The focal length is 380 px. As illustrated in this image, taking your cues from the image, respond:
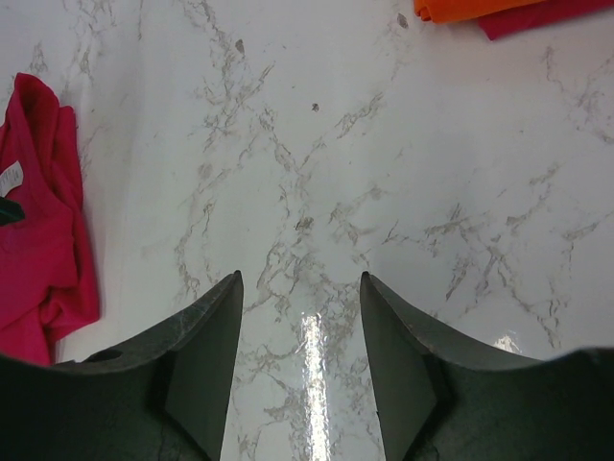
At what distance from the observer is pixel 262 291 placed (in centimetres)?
24.9

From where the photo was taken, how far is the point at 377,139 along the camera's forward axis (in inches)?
9.42

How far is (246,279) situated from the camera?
25.5 cm

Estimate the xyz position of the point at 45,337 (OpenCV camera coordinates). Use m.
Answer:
(-0.210, 0.086, 0.299)

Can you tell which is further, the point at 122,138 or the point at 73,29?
the point at 73,29

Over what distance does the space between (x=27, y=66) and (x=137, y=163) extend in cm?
23.4

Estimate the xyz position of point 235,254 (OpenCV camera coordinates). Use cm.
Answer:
(-4.9, 1.6, 26.2)

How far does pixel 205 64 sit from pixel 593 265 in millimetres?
302

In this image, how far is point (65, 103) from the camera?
1.234 feet

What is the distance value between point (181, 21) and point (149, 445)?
36.1 centimetres

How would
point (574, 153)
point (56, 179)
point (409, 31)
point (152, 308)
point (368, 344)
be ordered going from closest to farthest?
point (368, 344) → point (574, 153) → point (409, 31) → point (152, 308) → point (56, 179)

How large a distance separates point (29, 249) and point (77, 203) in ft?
0.172

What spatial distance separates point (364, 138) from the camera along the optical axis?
0.243 meters

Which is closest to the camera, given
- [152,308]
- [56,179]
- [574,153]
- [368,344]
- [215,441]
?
[215,441]

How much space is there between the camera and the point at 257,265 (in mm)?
254

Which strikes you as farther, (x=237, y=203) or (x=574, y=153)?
(x=237, y=203)

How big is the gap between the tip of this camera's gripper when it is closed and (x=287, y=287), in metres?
0.095

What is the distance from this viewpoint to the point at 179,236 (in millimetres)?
285

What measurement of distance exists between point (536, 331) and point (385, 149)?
13.1 cm

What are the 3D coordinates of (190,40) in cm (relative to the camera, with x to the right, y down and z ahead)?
(-10.0, -16.6, 32.5)

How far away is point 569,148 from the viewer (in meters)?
0.197

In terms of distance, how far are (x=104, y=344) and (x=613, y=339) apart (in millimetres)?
327

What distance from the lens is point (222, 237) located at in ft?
0.884

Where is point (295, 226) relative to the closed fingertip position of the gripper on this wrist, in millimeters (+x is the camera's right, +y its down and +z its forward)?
(-4, -24, 100)

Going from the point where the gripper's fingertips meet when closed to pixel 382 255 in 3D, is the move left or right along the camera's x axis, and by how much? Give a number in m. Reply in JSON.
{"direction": "right", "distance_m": 0.048}

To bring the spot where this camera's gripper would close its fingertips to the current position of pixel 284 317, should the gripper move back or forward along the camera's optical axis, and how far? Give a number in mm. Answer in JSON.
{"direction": "forward", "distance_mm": 90}

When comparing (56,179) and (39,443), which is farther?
(56,179)
